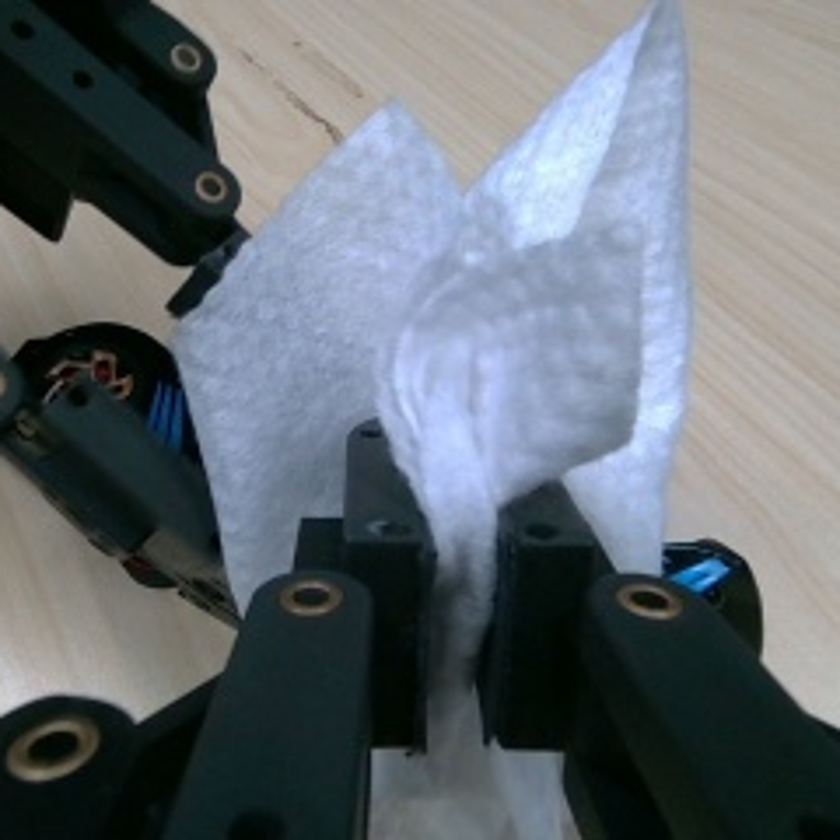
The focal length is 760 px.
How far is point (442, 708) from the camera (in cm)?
8.7
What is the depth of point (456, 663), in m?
0.09
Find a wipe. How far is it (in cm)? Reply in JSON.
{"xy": [470, 316], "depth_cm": 9.0}
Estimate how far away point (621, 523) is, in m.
0.10
